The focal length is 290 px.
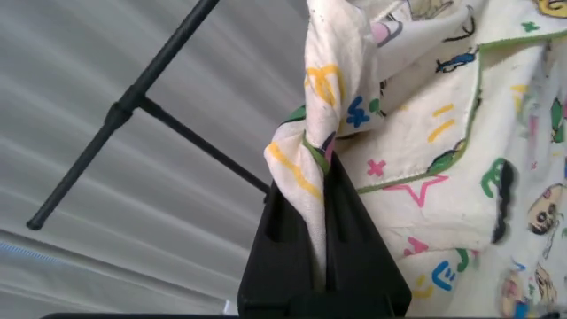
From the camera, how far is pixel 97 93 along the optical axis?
104.6cm

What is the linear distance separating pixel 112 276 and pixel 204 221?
1.685 ft

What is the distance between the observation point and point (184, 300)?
1.62m

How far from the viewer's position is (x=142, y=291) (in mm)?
1501

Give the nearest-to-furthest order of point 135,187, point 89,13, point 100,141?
point 100,141, point 89,13, point 135,187

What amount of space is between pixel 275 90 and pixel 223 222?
2.355 ft

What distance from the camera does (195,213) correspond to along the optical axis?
1392 millimetres

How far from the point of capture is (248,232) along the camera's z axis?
1.56 metres

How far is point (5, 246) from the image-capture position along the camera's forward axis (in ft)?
3.91

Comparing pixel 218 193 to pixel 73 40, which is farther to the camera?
pixel 218 193

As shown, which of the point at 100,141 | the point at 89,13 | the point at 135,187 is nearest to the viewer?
the point at 100,141

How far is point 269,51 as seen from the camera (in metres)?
1.16

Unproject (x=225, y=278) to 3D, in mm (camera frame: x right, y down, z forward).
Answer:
(-326, 666, 1637)

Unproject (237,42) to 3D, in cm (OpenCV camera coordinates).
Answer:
(-17.3, -46.6, 110.6)

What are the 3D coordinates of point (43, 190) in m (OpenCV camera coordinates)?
(-0.950, 0.113, 1.125)

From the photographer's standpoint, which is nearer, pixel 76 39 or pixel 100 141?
pixel 100 141

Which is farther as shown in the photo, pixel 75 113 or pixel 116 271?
pixel 116 271

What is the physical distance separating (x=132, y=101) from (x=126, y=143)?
0.72 m

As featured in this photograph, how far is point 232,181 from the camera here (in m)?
1.39

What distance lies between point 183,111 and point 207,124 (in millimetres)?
112

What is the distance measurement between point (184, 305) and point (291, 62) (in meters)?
1.44

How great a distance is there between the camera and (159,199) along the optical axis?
4.249ft

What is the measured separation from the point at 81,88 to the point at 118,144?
0.792ft
